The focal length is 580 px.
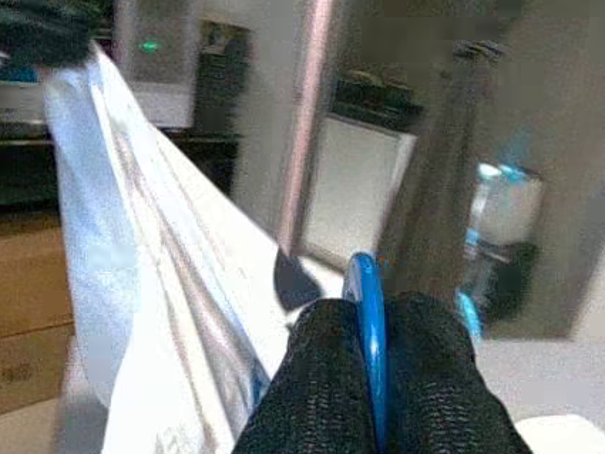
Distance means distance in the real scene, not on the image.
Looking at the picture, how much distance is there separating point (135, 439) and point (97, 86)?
150 millimetres

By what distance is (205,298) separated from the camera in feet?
0.858

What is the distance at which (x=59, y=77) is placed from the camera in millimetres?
258

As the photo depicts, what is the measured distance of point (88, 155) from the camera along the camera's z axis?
0.265 meters

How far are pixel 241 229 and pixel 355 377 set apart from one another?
21.5 centimetres

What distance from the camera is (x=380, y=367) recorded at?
75 mm

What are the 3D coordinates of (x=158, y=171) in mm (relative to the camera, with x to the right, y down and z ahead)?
(-64, -25, 260)

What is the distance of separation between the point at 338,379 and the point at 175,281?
0.197 m

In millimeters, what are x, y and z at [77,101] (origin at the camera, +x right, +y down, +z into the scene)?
(-99, -55, 258)

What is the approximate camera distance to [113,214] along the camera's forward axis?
0.273m

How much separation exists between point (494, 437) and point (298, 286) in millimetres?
236

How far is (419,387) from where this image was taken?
0.067 meters

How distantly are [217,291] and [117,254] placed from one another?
0.061 metres

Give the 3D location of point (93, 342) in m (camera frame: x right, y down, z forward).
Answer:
(-0.116, 0.064, 0.314)

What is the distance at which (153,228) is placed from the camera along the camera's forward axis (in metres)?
0.260

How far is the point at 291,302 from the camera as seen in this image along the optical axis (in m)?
0.284

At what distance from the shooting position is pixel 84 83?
25.5 cm

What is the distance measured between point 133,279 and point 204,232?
5.4 cm

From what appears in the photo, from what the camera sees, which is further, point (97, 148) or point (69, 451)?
point (69, 451)
